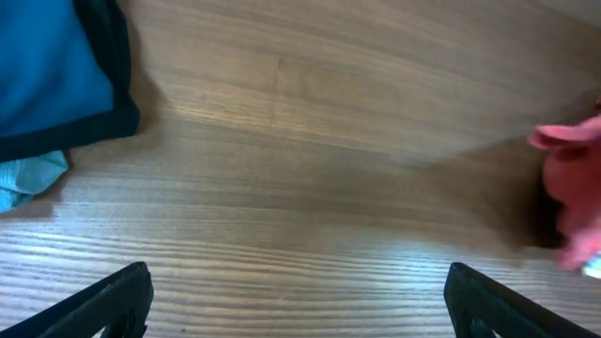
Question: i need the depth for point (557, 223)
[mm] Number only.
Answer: 432

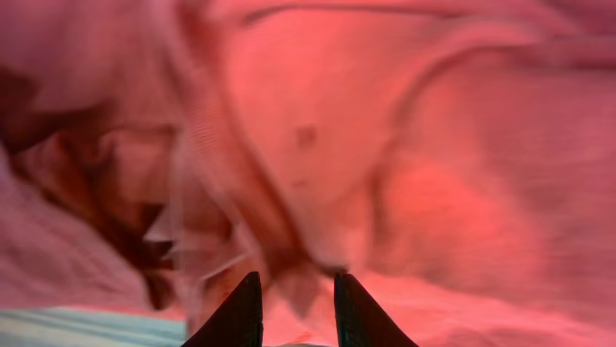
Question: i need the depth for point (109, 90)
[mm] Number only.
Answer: 115

